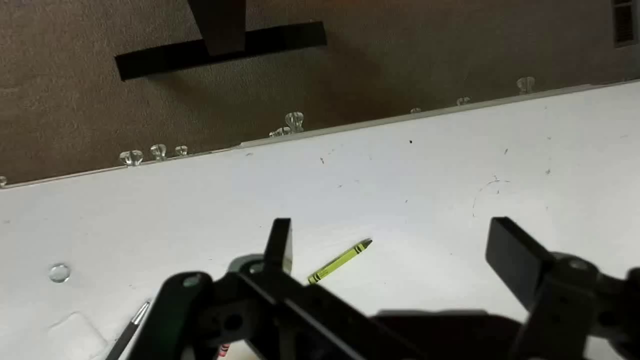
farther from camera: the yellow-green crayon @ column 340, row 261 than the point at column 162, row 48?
no
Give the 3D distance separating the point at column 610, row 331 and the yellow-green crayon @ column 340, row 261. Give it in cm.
33.7
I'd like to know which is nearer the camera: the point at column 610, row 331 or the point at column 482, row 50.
point at column 610, row 331
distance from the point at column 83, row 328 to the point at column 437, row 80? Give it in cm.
117.7
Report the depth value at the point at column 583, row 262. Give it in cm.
11.7
